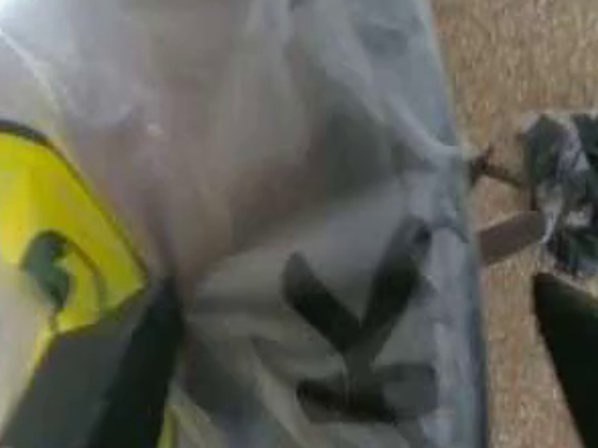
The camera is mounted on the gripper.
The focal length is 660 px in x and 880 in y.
range to the spot at (481, 104) = 36.4 cm
the spot at (574, 268) distance from the spot at (556, 65) = 8.3 cm
the spot at (556, 65) camera distance = 35.9 cm
